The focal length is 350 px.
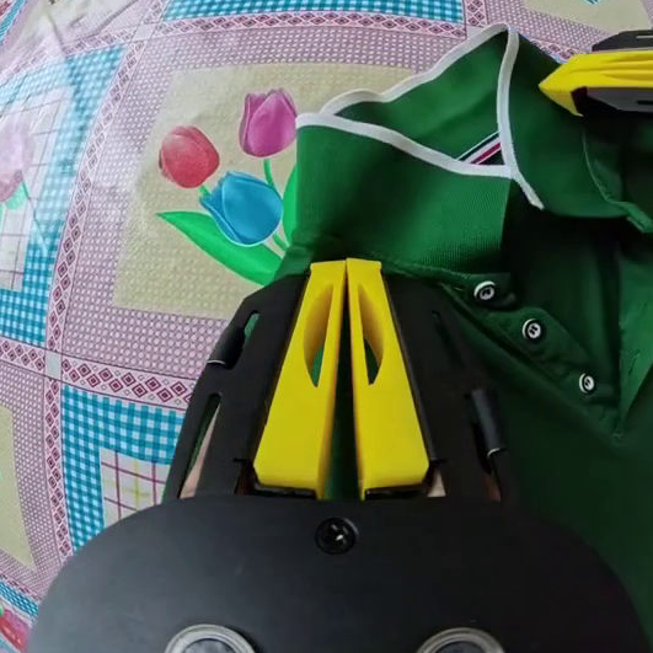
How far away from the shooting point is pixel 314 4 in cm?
19.1

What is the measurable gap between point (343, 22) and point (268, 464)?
27.8 centimetres

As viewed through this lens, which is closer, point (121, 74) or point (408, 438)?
point (408, 438)

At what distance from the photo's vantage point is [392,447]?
71mm

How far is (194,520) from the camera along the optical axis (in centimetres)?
5.4

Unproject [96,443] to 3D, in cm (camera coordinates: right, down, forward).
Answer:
(-15.8, 8.5, 20.7)

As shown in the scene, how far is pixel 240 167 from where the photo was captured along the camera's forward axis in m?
0.196

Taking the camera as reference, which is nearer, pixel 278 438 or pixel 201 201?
pixel 278 438

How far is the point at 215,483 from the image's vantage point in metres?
0.066

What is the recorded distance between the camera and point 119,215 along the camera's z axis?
0.662 ft

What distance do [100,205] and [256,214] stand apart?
0.118 metres

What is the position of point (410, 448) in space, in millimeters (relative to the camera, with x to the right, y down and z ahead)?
(17, 26, 70)

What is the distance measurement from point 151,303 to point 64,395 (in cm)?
10.3

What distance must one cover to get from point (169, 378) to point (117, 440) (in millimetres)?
63

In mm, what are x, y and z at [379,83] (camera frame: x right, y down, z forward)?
(33, -159, 189)

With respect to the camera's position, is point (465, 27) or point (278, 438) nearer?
point (278, 438)

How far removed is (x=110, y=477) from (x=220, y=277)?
163mm

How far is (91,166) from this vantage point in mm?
203

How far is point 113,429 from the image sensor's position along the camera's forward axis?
20.5cm

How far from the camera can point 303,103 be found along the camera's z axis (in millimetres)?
193

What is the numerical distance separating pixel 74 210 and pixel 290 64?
188mm
